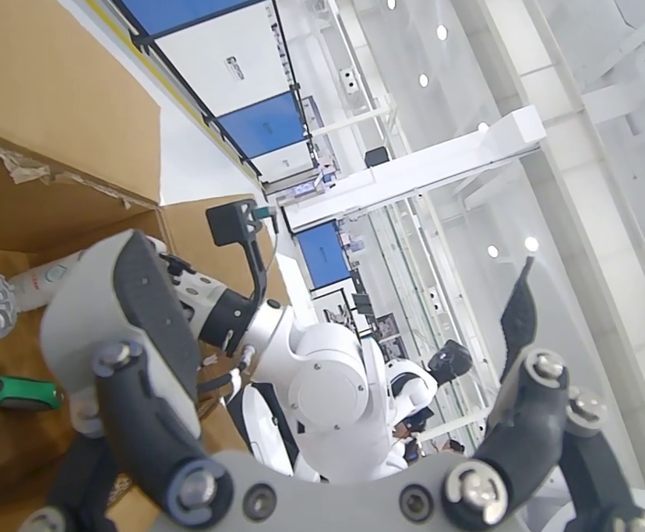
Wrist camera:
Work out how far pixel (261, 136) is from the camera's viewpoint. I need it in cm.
~457.1 cm
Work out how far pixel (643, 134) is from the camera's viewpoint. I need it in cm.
~408.3 cm
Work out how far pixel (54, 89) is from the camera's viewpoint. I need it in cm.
~26.4 cm
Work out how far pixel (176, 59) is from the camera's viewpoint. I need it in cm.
~298.1 cm
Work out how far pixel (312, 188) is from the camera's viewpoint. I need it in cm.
~639.6 cm
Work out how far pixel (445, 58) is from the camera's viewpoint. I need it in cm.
~566.9 cm
